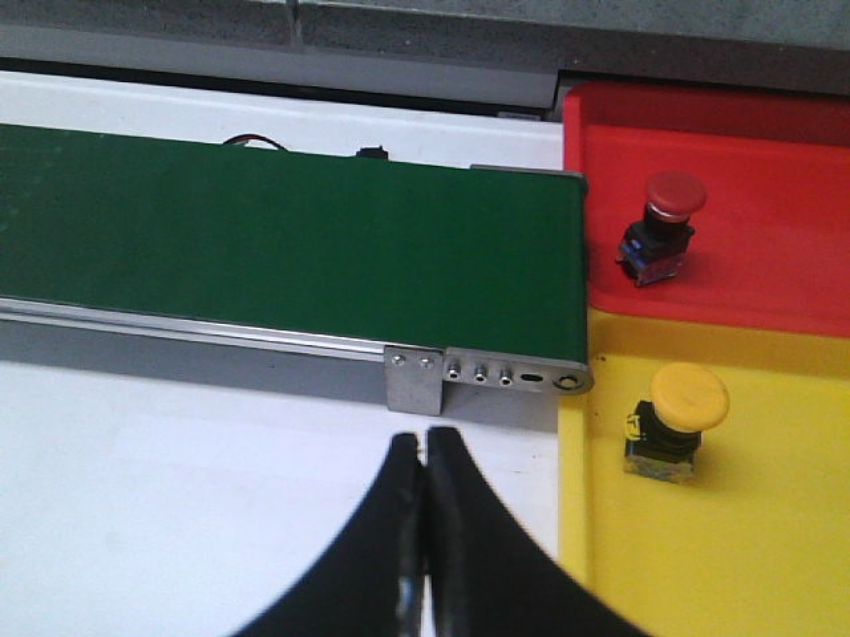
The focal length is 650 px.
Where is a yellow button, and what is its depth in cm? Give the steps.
Position in the image: (680, 416)
Endpoints: (650, 397), (728, 397)
Size in the image = 728 - 650 = 78 px
Actual size ≈ 3.7 cm
Distance = focal length × actual size / size in the image = 650 × 3.7 / 78 = 30.8 cm
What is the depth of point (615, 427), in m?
0.397
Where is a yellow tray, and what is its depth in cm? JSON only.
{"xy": [770, 544], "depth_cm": 35.3}
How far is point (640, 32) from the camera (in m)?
0.501
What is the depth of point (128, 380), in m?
0.418
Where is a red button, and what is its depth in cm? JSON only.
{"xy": [664, 219], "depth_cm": 41.8}
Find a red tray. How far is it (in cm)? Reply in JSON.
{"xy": [784, 284], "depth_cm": 46.4}
